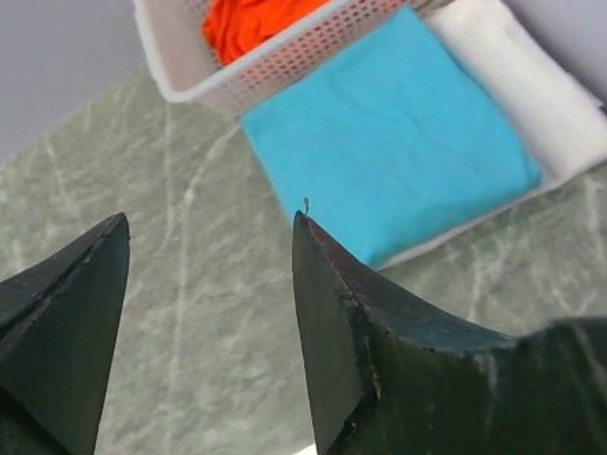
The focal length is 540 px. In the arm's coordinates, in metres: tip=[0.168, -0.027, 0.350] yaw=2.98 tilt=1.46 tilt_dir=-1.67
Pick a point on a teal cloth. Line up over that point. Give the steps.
Teal cloth: at (400, 151)
Going straight down, the gripper lands at: (444, 406)
Gap right in the picture ≈ 0.010 m (measured parallel to the ground, though from here the point appears left of the landing spot)
Gap up in the picture ≈ 0.200 m
Picture right, in the arm's axes = (cos(yaw), sin(yaw)) = (cos(2.98), sin(2.98)) = (-0.987, 0.161)
Picture up, in the arm's axes = (-sin(yaw), cos(yaw)) = (-0.161, -0.987)
Move = gap right × picture right + gap up × picture up = 0.010 × (-0.987, 0.161) + 0.200 × (-0.161, -0.987) = (-0.042, -0.196) m
Goal = tip + move = (0.168, -0.027) + (-0.042, -0.196) = (0.126, -0.223) m
Length of the move = √((-0.042)² + (-0.196)²) = 0.200 m
Lined up already (within 0.02 m)? 0.200 ≥ 0.02, so no
